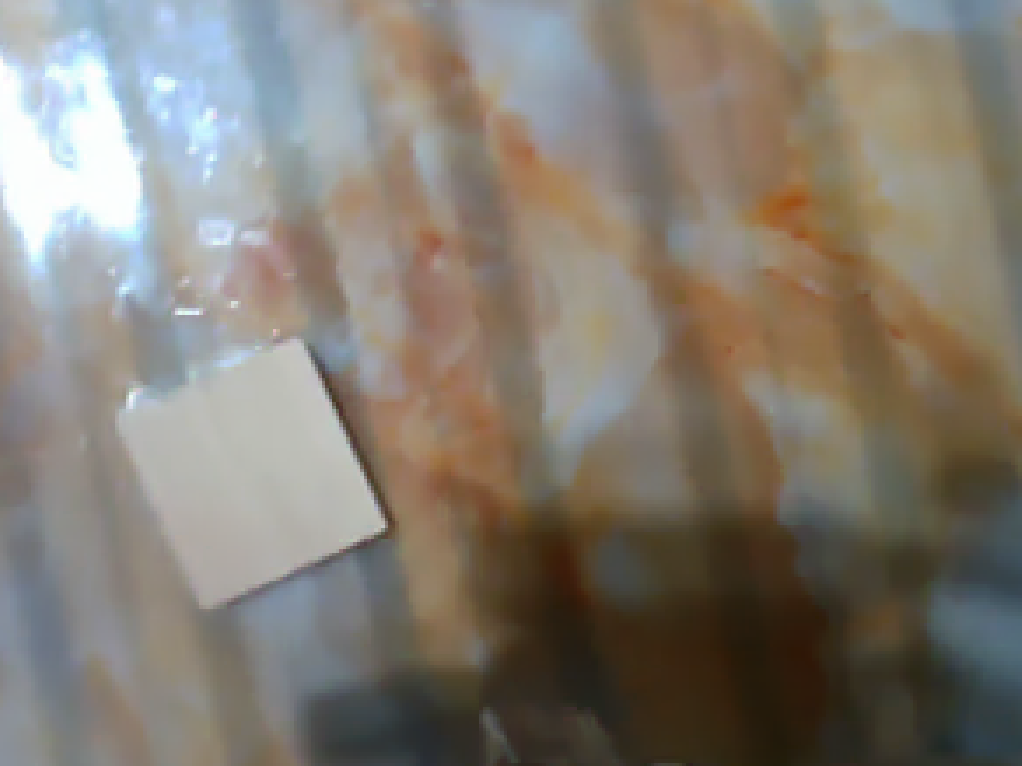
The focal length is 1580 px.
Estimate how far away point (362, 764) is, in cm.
42.0
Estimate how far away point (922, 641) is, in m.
0.42
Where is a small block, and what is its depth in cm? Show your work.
Location: (243, 456)
Edges: (207, 375), (292, 566)
Apparent span = √((292 − 207)² + (566 − 375)²) = 209 px
Physical span ≈ 4.9 cm
Depth = focal length × physical span ÷ apparent span = 1580 × 4.9 ÷ 209 = 37.0 cm
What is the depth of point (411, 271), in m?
0.41
